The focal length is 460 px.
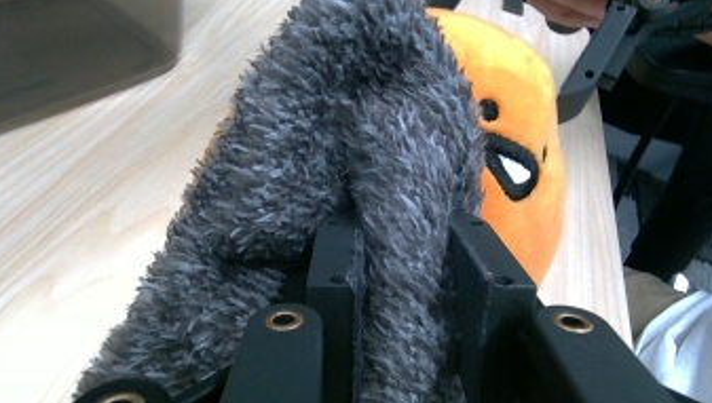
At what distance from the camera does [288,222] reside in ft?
0.304

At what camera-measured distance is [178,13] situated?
0.277 meters

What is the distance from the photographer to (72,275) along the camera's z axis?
7.49 inches

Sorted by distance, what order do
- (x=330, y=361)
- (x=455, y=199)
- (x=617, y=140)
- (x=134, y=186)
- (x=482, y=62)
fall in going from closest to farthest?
1. (x=330, y=361)
2. (x=455, y=199)
3. (x=482, y=62)
4. (x=134, y=186)
5. (x=617, y=140)

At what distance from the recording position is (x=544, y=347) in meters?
0.065

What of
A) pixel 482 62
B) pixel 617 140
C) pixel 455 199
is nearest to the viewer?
pixel 455 199

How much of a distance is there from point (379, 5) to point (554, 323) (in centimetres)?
6.5

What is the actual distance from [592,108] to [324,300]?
365mm

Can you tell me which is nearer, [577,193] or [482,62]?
[482,62]

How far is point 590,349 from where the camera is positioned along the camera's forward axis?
63 millimetres

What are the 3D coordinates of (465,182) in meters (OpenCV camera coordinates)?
(0.023, -0.004, 0.097)

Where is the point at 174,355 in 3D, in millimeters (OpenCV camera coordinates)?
(-35, 30, 88)

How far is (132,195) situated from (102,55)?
0.087 metres

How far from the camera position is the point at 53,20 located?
0.220 meters

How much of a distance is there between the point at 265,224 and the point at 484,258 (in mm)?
43

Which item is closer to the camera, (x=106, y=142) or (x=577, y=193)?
(x=106, y=142)

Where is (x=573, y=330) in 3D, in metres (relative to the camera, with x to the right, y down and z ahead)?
(0.033, 0.019, 0.067)

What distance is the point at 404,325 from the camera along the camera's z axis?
83mm

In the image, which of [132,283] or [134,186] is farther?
[134,186]

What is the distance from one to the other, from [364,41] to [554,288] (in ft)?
0.636

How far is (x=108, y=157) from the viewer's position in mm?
237

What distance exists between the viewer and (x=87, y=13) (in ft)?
0.755
